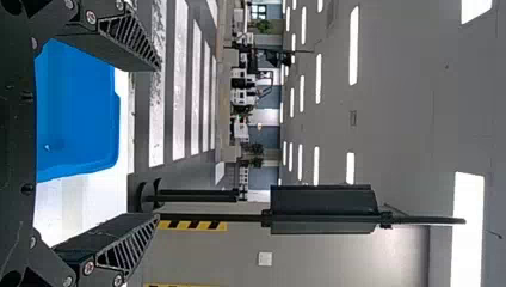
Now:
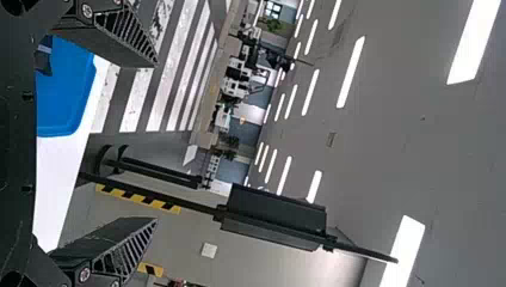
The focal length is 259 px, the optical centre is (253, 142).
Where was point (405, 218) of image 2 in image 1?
[458, 174]
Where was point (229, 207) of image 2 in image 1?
[274, 210]
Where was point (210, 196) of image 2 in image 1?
[251, 206]
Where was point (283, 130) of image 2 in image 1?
[302, 124]
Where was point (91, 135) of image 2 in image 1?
[127, 176]
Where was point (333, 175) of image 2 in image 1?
[365, 153]
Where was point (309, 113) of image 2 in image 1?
[323, 98]
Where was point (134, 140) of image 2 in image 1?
[165, 171]
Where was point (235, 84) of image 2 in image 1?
[243, 93]
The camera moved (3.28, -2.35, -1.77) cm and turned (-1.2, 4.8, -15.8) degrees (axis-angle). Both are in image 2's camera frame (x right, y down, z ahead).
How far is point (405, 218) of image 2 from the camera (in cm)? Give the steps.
In image 1: (458, 174)
Lens distortion: small
Without the rotation = (458, 174) rotated by (1.2, -4.8, 15.8) degrees = (410, 215)
Shift in x = 410 - 405 = 5 px, too small to triangulate
Estimated depth: about 221.7 cm
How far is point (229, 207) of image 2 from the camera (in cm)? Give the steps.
In image 1: (274, 210)
Lens distortion: small
Without the rotation = (274, 210) rotated by (1.2, -4.8, 15.8) degrees = (234, 204)
Shift in x = 234 - 229 = 5 px, too small to triangulate
Estimated depth: about 173.9 cm
